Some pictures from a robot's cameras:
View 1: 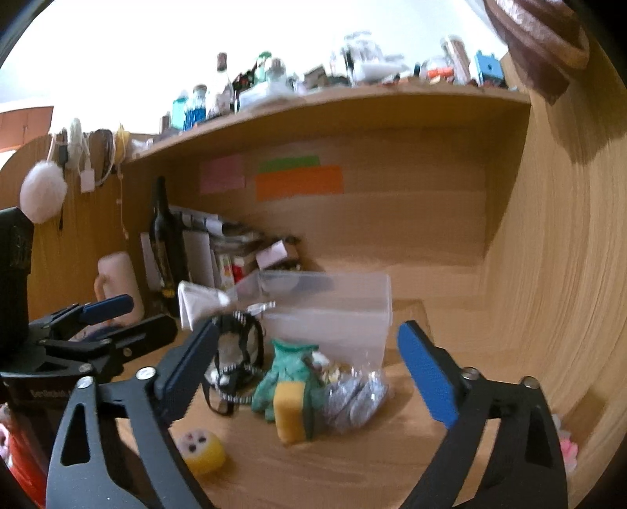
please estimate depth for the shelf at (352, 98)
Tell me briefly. 24.9 cm, roughly.
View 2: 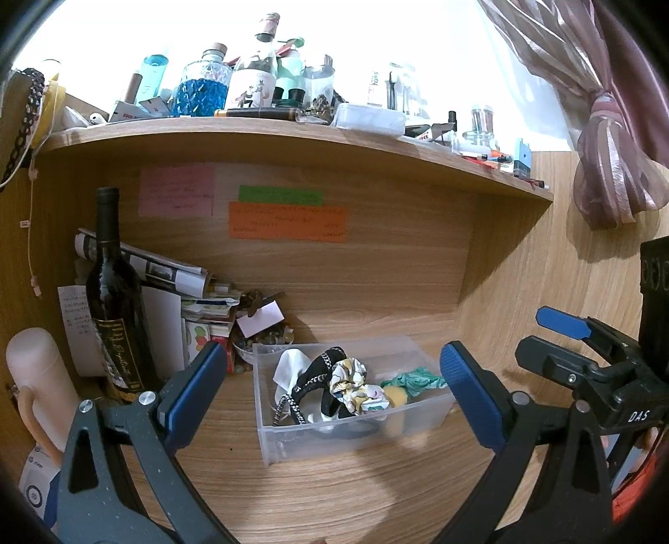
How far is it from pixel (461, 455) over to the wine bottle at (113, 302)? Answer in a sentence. I get 45.3 cm.
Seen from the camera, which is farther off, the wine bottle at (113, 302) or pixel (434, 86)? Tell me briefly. Pixel (434, 86), I'd say.
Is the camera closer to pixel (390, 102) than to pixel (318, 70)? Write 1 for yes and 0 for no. 0
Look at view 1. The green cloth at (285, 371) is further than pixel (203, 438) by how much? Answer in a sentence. The green cloth at (285, 371) is farther by 8.4 cm.
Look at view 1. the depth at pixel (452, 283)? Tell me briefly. Roughly 47.7 cm from the viewpoint.
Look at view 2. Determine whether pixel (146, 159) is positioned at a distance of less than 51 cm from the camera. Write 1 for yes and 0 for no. 1
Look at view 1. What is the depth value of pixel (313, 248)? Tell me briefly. Approximately 55.9 cm.
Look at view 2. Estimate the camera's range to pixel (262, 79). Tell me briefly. Approximately 20.4 cm.
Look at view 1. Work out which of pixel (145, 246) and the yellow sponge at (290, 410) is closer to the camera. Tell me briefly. Going with the yellow sponge at (290, 410).
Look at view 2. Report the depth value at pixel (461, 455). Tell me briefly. Roughly 24.4 cm.
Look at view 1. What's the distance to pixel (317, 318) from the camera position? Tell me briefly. 28.5 cm.
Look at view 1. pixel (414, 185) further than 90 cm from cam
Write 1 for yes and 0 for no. 0
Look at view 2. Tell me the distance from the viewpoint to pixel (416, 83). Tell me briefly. About 38.5 cm from the camera.
